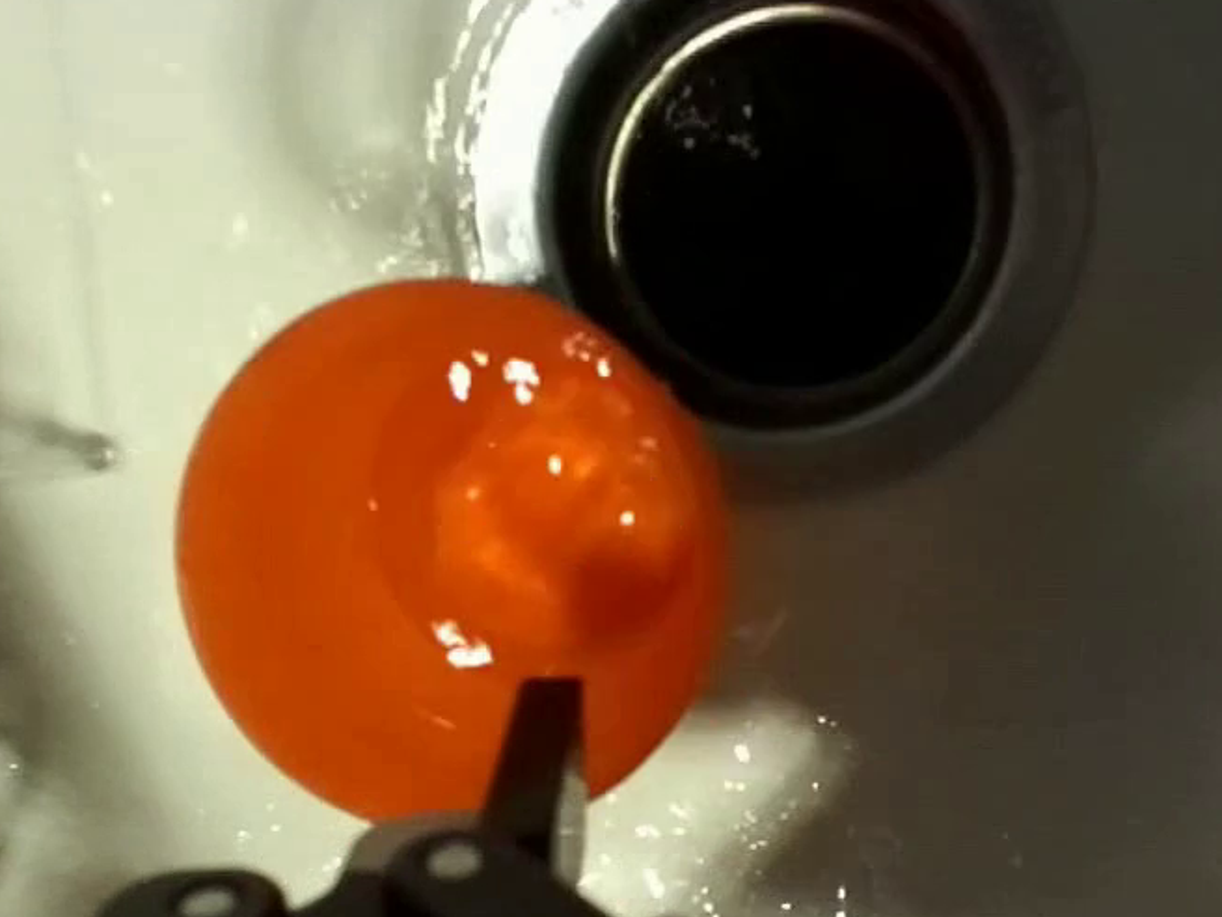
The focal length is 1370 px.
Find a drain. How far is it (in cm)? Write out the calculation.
Location: (783, 172)
Edges: (556, 194), (1008, 194)
Apparent size = 1008 − 556 = 452 px
True size ≈ 8.4 cm
Distance = focal length × true size / apparent size = 1370 × 8.4 / 452 = 25.5 cm
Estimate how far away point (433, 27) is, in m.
0.254
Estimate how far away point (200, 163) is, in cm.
26.5
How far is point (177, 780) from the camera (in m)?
0.289
